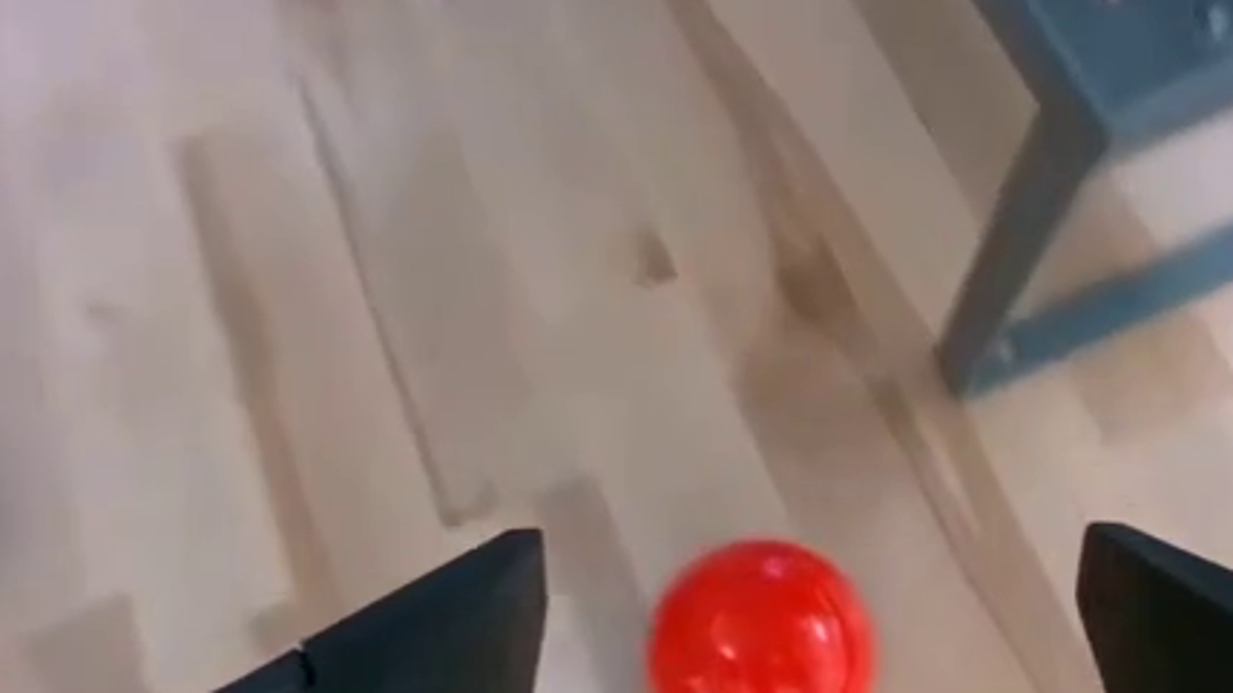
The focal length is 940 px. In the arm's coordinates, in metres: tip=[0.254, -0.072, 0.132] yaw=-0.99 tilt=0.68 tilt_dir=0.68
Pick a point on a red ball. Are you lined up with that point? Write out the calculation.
Red ball: pixel (763, 642)
Where the gripper would land, going straight down: (831, 648)
Error right in the image ≈ -0.015 m
Error up in the image ≈ 0.001 m
Image right, in the arm's axes = (cos(yaw), sin(yaw)) = (cos(-0.99), sin(-0.99)) = (0.549, -0.836)
Image up, in the arm's axes = (-sin(yaw), cos(yaw)) = (0.836, 0.549)
Move = error right × image right + error up × image up = -0.015 × (0.549, -0.836) + 0.001 × (0.836, 0.549) = (-0.007, 0.013) m
Goal = tip + move = (0.254, -0.072) + (-0.007, 0.013) = (0.247, -0.059) m
Length of the move = √((-0.007)² + 0.013²) = 0.015 m
Lined up (within 0.02 m)? 0.015 < 0.02, so yes
